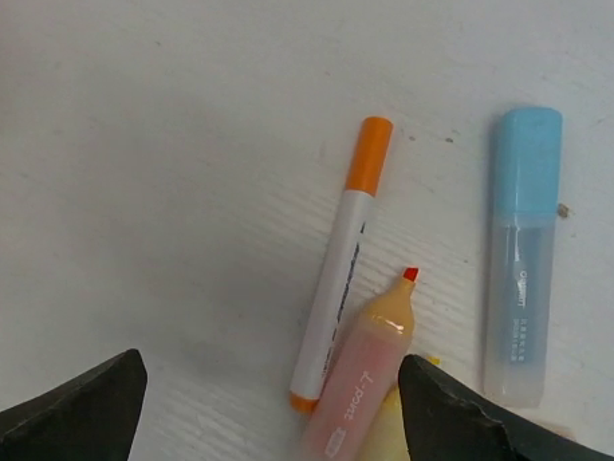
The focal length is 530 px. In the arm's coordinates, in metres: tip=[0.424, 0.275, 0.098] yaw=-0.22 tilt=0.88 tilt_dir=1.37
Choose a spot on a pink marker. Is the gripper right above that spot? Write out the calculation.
Pink marker: at (362, 377)
Going straight down, the gripper lands at: (283, 346)
Error right in the picture ≈ 0.032 m
Error up in the picture ≈ -0.011 m
Picture right, in the arm's axes = (cos(yaw), sin(yaw)) = (cos(-0.22), sin(-0.22)) = (0.976, -0.218)
Picture up, in the arm's axes = (-sin(yaw), cos(yaw)) = (0.218, 0.976)
Move = error right × picture right + error up × picture up = 0.032 × (0.976, -0.218) + (-0.011) × (0.218, 0.976) = (0.029, -0.018) m
Target = tip + move = (0.424, 0.275) + (0.029, -0.018) = (0.453, 0.257) m
Distance to move = √(0.029² + (-0.018)²) = 0.034 m
Lined up (within 0.02 m)? 0.034 ≥ 0.02, so no
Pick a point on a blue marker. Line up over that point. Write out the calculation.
Blue marker: at (528, 132)
Going straight down, the gripper lands at: (283, 346)
Error right in the picture ≈ 0.095 m
Error up in the picture ≈ 0.084 m
Picture right, in the arm's axes = (cos(yaw), sin(yaw)) = (cos(-0.22), sin(-0.22)) = (0.976, -0.218)
Picture up, in the arm's axes = (-sin(yaw), cos(yaw)) = (0.218, 0.976)
Move = error right × picture right + error up × picture up = 0.095 × (0.976, -0.218) + 0.084 × (0.218, 0.976) = (0.111, 0.061) m
Target = tip + move = (0.424, 0.275) + (0.111, 0.061) = (0.535, 0.336) m
Distance to move = √(0.111² + 0.061²) = 0.127 m
Already lined up (within 0.02 m)? 0.127 ≥ 0.02, so no
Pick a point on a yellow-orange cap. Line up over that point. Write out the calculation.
Yellow-orange cap: at (370, 152)
Going straight down, the gripper lands at: (283, 346)
Error right in the picture ≈ 0.036 m
Error up in the picture ≈ 0.079 m
Picture right, in the arm's axes = (cos(yaw), sin(yaw)) = (cos(-0.22), sin(-0.22)) = (0.976, -0.218)
Picture up, in the arm's axes = (-sin(yaw), cos(yaw)) = (0.218, 0.976)
Move = error right × picture right + error up × picture up = 0.036 × (0.976, -0.218) + 0.079 × (0.218, 0.976) = (0.052, 0.069) m
Target = tip + move = (0.424, 0.275) + (0.052, 0.069) = (0.476, 0.344) m
Distance to move = √(0.052² + 0.069²) = 0.086 m
Already lined up (within 0.02 m)? 0.086 ≥ 0.02, so no
